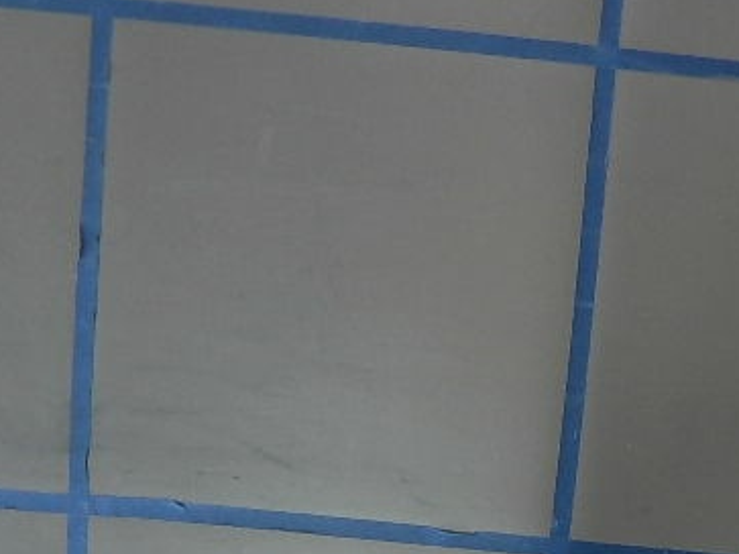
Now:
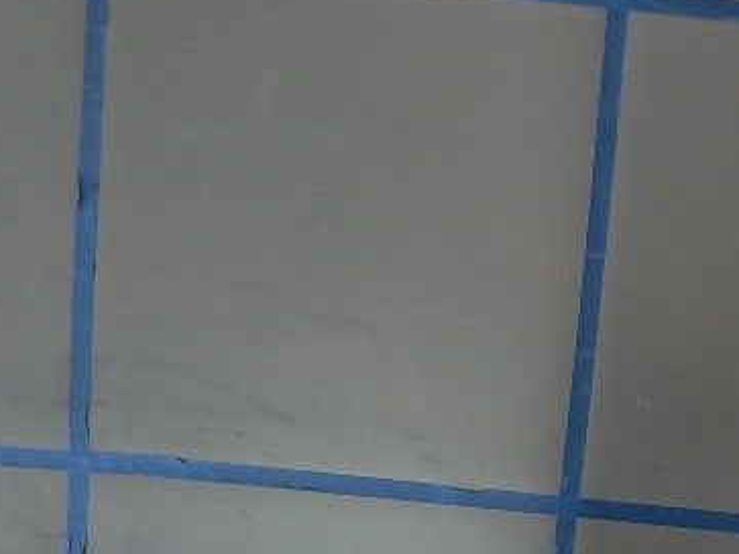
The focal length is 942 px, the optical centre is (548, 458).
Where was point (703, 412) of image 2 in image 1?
[690, 456]
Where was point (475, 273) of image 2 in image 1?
[467, 321]
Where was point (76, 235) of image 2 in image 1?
[77, 284]
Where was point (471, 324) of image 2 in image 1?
[463, 371]
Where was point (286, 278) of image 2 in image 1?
[282, 325]
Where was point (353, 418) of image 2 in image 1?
[348, 462]
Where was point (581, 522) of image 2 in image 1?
out of view
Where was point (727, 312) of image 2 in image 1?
[713, 359]
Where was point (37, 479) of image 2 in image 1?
[37, 522]
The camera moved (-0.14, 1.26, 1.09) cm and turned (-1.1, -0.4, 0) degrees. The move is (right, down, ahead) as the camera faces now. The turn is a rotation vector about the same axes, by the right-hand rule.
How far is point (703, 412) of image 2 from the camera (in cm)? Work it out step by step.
Same point in image 1: (690, 456)
Lens distortion: small
With the camera's turn undone = (690, 456) rotated by (1.1, 0.4, 0) degrees = (697, 438)
Parallax in y = 438 − 412 = 26 px
Pixels from centre = 438 − 458 = -20 px
Depth = (focal length × move down − pixels from centre × move ahead) ÷ parallax = (942 × 1.26 − (-20) × 1.09) ÷ 26 = (1186.92 − (-21.8)) ÷ 26 = 1208.72 ÷ 26 = 46.5 cm
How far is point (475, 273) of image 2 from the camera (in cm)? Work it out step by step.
Same point in image 1: (467, 321)
Lens distortion: small
With the camera's turn undone = (467, 321) rotated by (1.1, 0.4, 0) degrees = (473, 303)
Parallax in y = 303 − 273 = 30 px
Pixels from centre = 303 − 458 = -155 px
Depth = (focal length × move down − pixels from centre × move ahead) ÷ parallax = (942 × 1.26 − (-155) × 1.09) ÷ 30 = (1186.92 − (-168.95)) ÷ 30 = 1355.87 ÷ 30 = 45.2 cm
